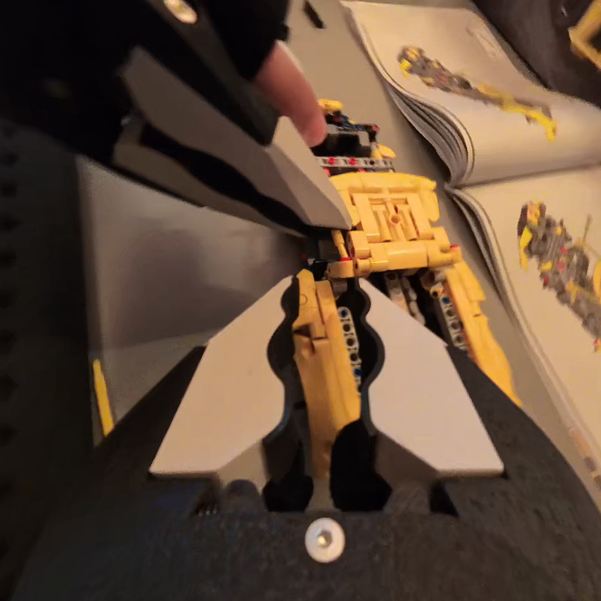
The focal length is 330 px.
The camera is separated from the yellow car model @ column 394, row 216 by 18 centimetres.
Measured point to point, the yellow car model @ column 394, row 216 and the spot at pixel column 484, row 47 are 37 centimetres apart.
Between the spot at pixel column 393, row 367 and the spot at pixel column 288, row 498, the more distant from the lens is the spot at pixel column 288, row 498.
Of the two, the spot at pixel column 477, row 5 and the spot at pixel column 590, row 523, the farther is the spot at pixel column 477, row 5.
Depth-wise, of the spot at pixel column 60, row 232 and the spot at pixel column 484, row 47, the nearer is the spot at pixel column 60, row 232.
Along the camera's viewing axis, the spot at pixel column 305, row 217 is 14 centimetres out.
The real-world distance between the spot at pixel column 393, row 367 and the spot at pixel column 305, row 217 is approximately 8 centimetres.
The spot at pixel column 590, row 523 lies at a distance from the spot at pixel column 477, row 5 of about 60 centimetres.
